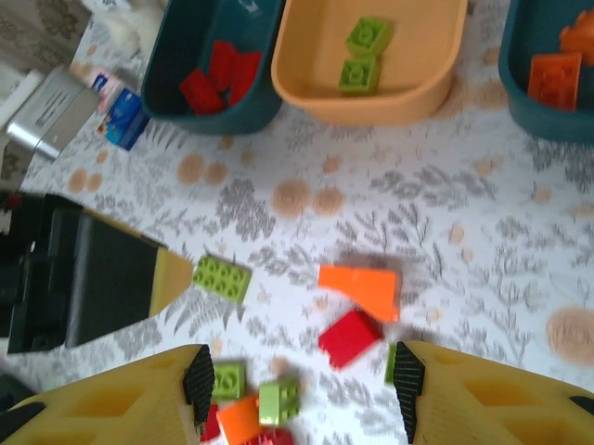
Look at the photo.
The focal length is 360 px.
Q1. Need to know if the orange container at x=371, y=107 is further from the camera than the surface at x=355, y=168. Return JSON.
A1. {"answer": false}

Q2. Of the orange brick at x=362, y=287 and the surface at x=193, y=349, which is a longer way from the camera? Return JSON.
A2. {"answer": "orange brick at x=362, y=287"}

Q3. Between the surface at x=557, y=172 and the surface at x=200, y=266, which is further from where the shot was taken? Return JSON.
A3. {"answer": "surface at x=200, y=266"}

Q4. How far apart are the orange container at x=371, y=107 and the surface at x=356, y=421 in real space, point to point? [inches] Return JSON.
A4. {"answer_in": 10}

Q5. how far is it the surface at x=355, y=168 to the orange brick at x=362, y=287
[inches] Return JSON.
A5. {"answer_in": 5}

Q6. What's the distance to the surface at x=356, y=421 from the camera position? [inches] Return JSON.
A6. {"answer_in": 12}

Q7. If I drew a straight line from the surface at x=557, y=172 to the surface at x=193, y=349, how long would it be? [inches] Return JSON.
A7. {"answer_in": 12}

